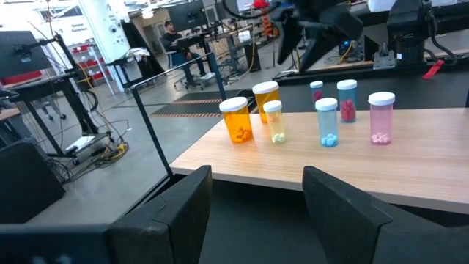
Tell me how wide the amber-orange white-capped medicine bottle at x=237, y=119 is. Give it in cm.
It's about 4.3 cm across.
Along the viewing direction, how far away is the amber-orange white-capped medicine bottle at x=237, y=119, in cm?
The depth is 38.1 cm.
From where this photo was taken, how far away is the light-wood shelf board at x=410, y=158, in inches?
Its depth is about 10.2 in.
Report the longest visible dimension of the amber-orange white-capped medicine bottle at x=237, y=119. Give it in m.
Around 0.075 m long.
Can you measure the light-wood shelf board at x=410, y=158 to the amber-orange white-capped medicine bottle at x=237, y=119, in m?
That's roughly 0.231 m.
